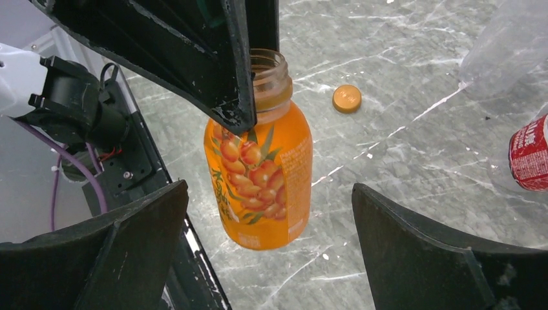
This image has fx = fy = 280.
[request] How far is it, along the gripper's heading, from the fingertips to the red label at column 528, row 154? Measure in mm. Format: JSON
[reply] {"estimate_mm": 97}
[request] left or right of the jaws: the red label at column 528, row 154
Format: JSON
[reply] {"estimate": "right"}
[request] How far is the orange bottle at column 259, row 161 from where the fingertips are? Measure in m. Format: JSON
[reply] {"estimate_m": 0.022}
